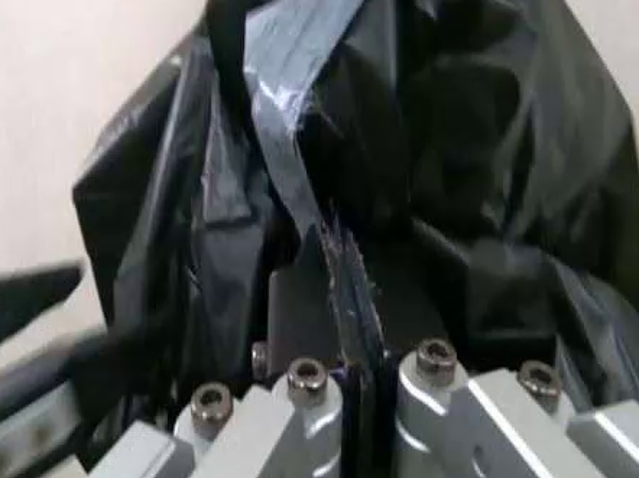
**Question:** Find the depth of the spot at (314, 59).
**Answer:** Around 0.13 m

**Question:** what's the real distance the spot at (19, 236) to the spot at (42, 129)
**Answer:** Around 0.10 m

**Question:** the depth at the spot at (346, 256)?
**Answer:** Around 0.13 m

